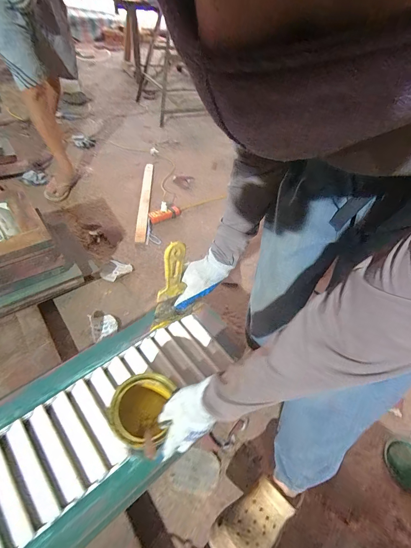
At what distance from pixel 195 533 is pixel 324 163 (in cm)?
82.9

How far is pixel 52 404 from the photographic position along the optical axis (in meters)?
0.549

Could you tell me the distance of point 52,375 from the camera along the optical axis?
580 millimetres

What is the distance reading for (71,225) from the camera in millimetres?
1264

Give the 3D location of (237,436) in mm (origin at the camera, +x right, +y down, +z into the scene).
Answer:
(90, 452, 796)

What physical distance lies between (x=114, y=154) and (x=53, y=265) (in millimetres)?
1144

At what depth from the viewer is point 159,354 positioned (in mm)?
635

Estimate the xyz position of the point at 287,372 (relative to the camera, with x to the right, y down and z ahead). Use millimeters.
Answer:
(83, 99, 289)

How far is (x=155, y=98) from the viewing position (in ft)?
8.083

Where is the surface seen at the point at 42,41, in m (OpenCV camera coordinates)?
(-0.741, -1.058, 1.301)

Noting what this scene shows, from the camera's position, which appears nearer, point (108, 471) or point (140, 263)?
point (108, 471)

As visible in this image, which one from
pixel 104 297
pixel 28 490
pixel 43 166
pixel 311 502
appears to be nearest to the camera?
pixel 28 490

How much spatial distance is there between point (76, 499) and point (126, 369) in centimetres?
22.9

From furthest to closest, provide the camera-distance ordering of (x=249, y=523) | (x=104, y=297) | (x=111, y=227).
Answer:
(x=111, y=227) > (x=104, y=297) > (x=249, y=523)

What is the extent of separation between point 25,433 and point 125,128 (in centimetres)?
207.4

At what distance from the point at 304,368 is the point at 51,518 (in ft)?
1.572

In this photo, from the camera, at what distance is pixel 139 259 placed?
1193 mm

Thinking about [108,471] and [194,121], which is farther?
[194,121]

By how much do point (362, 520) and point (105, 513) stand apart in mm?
628

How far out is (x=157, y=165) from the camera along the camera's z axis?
171.6 centimetres

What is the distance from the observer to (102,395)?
22.94 inches

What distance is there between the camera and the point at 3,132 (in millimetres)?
1713

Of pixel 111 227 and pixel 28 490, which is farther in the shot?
pixel 111 227
